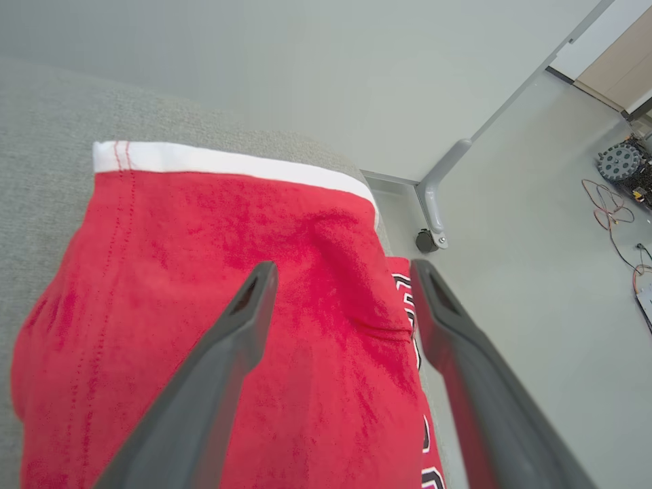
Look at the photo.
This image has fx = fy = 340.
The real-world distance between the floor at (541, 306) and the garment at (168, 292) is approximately 1209 mm.
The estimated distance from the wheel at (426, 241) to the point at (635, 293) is 1127 mm.
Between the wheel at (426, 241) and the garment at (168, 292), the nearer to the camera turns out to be the garment.
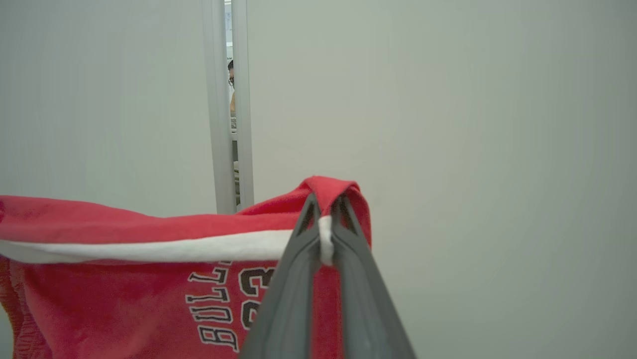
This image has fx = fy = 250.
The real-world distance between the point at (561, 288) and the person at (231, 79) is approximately 808 mm.
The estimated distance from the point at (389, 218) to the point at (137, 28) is 646 mm.
